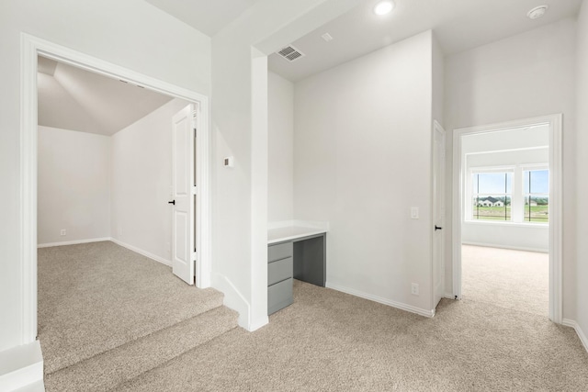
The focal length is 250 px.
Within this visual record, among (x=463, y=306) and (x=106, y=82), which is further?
(x=106, y=82)

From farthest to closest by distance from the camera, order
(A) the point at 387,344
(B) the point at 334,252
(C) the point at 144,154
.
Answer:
(C) the point at 144,154, (B) the point at 334,252, (A) the point at 387,344

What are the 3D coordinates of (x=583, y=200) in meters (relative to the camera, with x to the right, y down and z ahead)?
(2.51, 0.04, 2.20)

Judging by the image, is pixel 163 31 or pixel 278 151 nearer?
pixel 163 31

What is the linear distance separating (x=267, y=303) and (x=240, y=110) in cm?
196

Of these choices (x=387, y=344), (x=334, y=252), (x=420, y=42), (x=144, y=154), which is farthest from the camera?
(x=144, y=154)

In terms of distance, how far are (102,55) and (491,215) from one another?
8.19m

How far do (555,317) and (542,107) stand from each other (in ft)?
6.94

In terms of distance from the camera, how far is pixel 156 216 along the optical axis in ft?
13.4

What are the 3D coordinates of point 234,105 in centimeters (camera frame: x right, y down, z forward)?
(-58, -89, 250)

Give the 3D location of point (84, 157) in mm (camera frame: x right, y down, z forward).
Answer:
(-4562, -842, 5555)

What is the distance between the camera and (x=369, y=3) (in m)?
2.29

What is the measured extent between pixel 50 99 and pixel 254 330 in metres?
5.17

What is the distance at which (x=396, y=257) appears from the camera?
114 inches

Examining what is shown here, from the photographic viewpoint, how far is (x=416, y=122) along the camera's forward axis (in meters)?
2.72

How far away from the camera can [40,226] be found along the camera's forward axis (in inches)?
197

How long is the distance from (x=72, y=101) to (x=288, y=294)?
16.4 ft

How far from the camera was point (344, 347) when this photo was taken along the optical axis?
212 cm

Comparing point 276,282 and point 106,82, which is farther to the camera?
point 106,82

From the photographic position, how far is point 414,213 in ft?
9.04

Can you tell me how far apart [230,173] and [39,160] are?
5.03 m

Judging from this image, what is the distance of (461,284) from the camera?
3412mm

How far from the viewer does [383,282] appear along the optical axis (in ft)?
9.82
